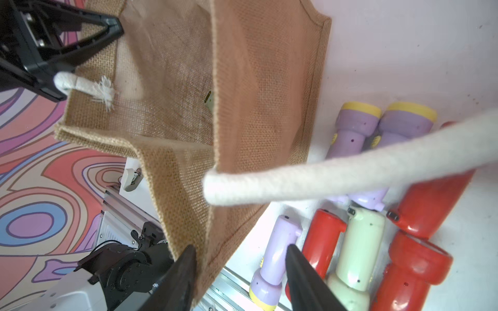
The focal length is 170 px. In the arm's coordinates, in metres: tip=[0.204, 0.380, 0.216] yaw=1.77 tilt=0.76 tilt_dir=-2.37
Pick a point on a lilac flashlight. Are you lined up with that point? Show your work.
Lilac flashlight: pixel (278, 248)
Spot straight below the gripper: (302, 209)
Offset right in the picture ~ -0.032 m
Offset up in the picture ~ -0.050 m
Picture right, in the arm's axes = (cos(yaw), sin(yaw)) = (cos(1.77), sin(1.77)) = (-0.198, 0.980)
Picture up, in the arm's axes = (-sin(yaw), cos(yaw)) = (-0.980, -0.198)
Move = offset right * picture right + offset up * picture up = -0.032 * (-0.198, 0.980) + (-0.050) * (-0.980, -0.198) = (0.055, -0.021) m
New position = tip + move = (0.204, 0.380) + (0.055, -0.021) = (0.259, 0.359) m
Distance to move = sqrt(0.055**2 + (-0.021)**2) = 0.059 m
Lined up (within 0.02 m)? 0.059 >= 0.02, so no
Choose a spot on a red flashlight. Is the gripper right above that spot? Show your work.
Red flashlight: pixel (431, 201)
Spot straight below the gripper: (302, 209)
Offset right in the picture ~ 0.137 m
Offset up in the picture ~ 0.020 m
Picture right, in the arm's axes = (cos(yaw), sin(yaw)) = (cos(1.77), sin(1.77)) = (-0.198, 0.980)
Picture up, in the arm's axes = (-sin(yaw), cos(yaw)) = (-0.980, -0.198)
Move = offset right * picture right + offset up * picture up = 0.137 * (-0.198, 0.980) + 0.020 * (-0.980, -0.198) = (-0.047, 0.130) m
New position = tip + move = (0.204, 0.380) + (-0.047, 0.130) = (0.157, 0.510) m
Distance to move = sqrt((-0.047)**2 + 0.130**2) = 0.138 m
Lined up (within 0.02 m)? 0.138 >= 0.02, so no
